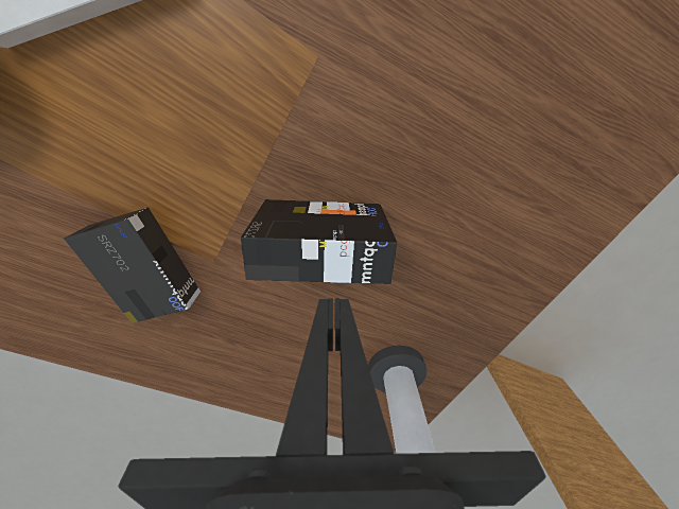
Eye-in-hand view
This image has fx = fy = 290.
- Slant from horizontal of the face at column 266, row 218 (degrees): 90
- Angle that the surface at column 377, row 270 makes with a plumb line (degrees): 90
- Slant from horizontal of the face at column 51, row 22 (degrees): 90
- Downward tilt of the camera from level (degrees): 62
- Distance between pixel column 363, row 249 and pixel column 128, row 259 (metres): 0.268
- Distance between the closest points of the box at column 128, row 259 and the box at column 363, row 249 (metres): 0.120
